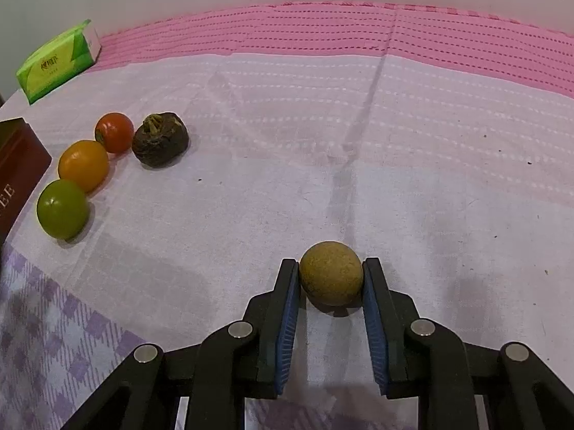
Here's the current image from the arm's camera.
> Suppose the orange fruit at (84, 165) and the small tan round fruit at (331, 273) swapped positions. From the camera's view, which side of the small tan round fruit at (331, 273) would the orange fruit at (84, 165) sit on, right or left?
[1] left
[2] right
2
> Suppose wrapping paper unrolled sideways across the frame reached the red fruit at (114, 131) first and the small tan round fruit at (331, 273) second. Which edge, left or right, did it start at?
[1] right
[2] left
2
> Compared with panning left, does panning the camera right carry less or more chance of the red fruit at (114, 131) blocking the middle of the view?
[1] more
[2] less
2
